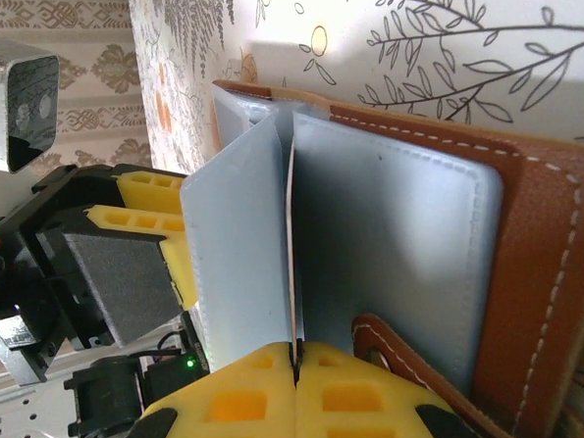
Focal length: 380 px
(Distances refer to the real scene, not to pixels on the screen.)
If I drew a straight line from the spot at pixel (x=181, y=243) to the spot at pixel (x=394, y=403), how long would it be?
0.108 meters
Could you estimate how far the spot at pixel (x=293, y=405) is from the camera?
0.063 meters
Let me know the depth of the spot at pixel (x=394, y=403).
0.063 meters
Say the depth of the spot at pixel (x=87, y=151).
0.588 meters
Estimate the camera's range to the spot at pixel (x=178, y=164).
0.361 meters
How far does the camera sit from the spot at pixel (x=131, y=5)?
0.431 meters
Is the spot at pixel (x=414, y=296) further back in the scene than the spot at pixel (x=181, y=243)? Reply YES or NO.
NO
